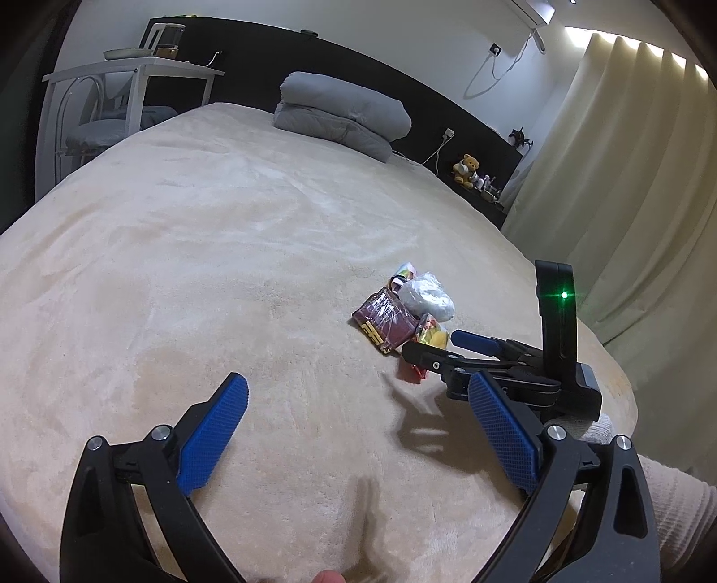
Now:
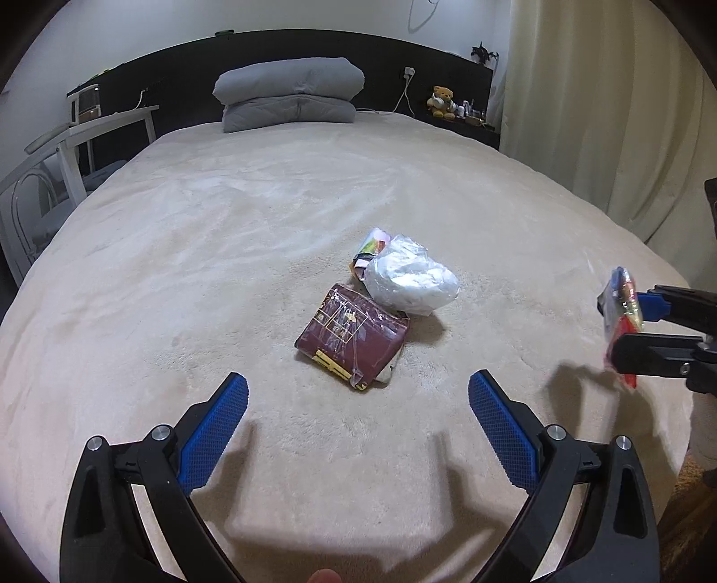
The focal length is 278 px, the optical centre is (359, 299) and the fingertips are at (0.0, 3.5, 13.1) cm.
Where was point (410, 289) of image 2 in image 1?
[429, 304]
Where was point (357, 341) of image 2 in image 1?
[392, 322]
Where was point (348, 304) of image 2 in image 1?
[390, 300]
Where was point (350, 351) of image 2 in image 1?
[386, 327]
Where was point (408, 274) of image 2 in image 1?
[430, 295]
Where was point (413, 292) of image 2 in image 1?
[430, 306]
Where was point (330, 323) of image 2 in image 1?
[379, 307]
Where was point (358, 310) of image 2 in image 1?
[395, 306]
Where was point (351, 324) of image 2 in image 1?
[390, 312]
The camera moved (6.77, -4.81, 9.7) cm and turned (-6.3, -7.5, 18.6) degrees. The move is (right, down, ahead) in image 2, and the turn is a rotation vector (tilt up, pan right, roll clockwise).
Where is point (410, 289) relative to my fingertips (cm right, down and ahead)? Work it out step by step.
Same point in image 1: (429, 304)
Lens distortion: small
With the camera's turn undone = (429, 304) rotated by (6.3, 7.5, -18.6) degrees = (462, 244)
Shift in x = 462 - 410 = 52 px
Pixels from centre = 462 - 359 = 103 px
Depth = (focal length * move right - pixels from centre * move ahead) / shift = (278 * 6.77 - 103 * 9.7) / 52 = (1882.06 - 999.1) / 52 = 882.96 / 52 = 17.0 cm
Right of the camera = (x - centre x) * depth / focal length = (410 - 359) * 17.0 / 278 = 3.1 cm
Down from the camera = (y - centre y) * depth / focal length = (289 - 299) * 17.0 / 278 = -0.6 cm
From the fingertips = (right, down, depth) - fingertips = (3.1, -0.6, 17.0) - (0.0, 3.5, 13.1) = (3.1, -4.1, 3.9) cm
If I closed now, would that point be between the fingertips? no
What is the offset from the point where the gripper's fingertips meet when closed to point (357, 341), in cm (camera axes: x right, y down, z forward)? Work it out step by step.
Same point in image 1: (392, 322)
Lens distortion: small
With the camera's turn undone = (392, 322) rotated by (6.3, 7.5, -18.6) degrees = (430, 274)
Shift in x = 430 - 357 = 73 px
Pixels from centre = 430 - 359 = 71 px
Depth = (focal length * move right - pixels from centre * move ahead) / shift = (278 * 6.77 - 71 * 9.7) / 73 = (1882.06 - 688.7) / 73 = 1193.36 / 73 = 16.3 cm
Right of the camera = (x - centre x) * depth / focal length = (357 - 359) * 16.3 / 278 = -0.1 cm
Down from the camera = (y - centre y) * depth / focal length = (341 - 299) * 16.3 / 278 = 2.5 cm
From the fingertips = (right, down, depth) - fingertips = (-0.1, 2.5, 16.3) - (0.0, 3.5, 13.1) = (-0.1, -1.0, 3.2) cm
If I closed now, would that point be between the fingertips? no
